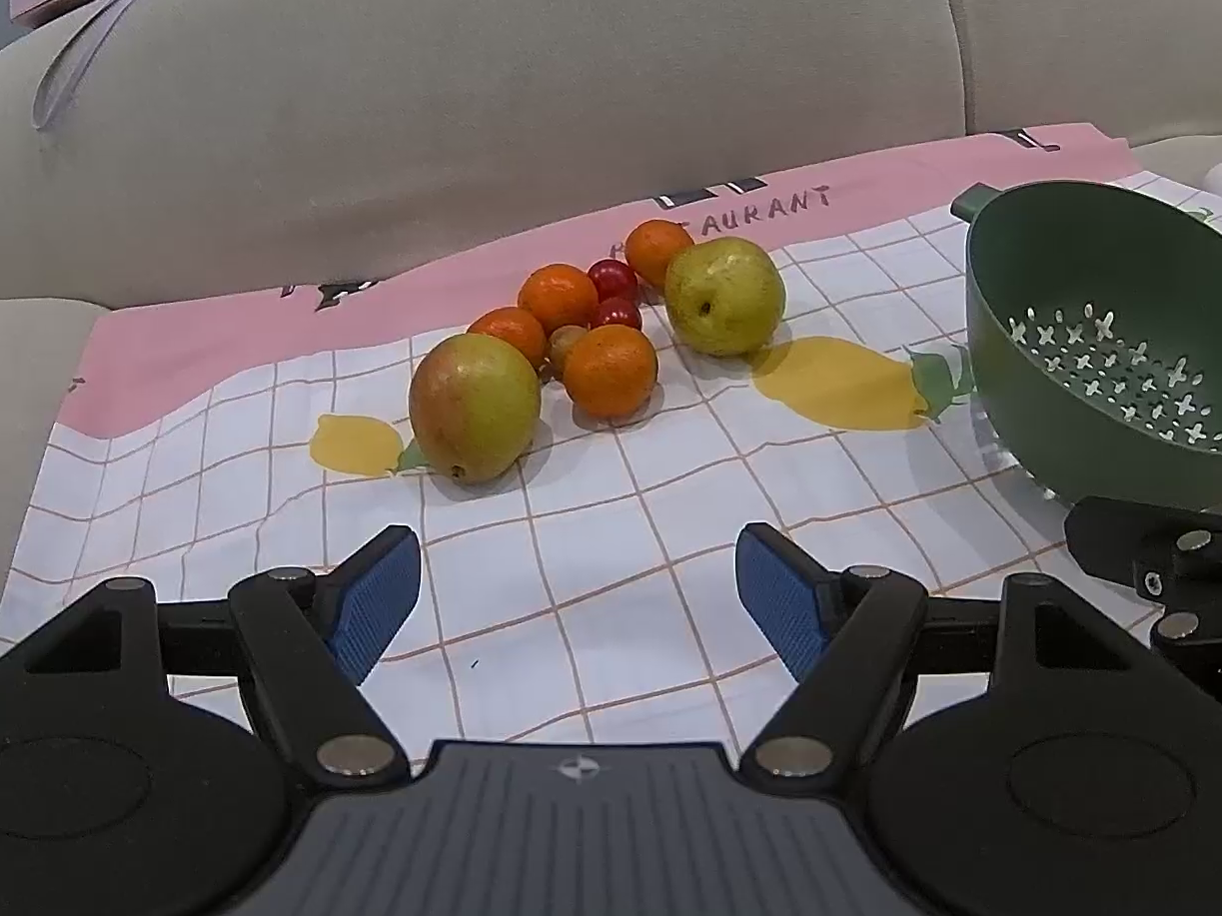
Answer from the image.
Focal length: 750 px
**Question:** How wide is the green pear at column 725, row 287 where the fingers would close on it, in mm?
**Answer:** Approx. 61 millimeters.

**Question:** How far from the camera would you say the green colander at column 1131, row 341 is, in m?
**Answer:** Approx. 0.342 meters.

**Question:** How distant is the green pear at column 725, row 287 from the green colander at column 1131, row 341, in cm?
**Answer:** Approx. 24.7 centimeters.

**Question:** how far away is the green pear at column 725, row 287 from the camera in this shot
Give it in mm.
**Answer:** Approx. 359 millimeters.

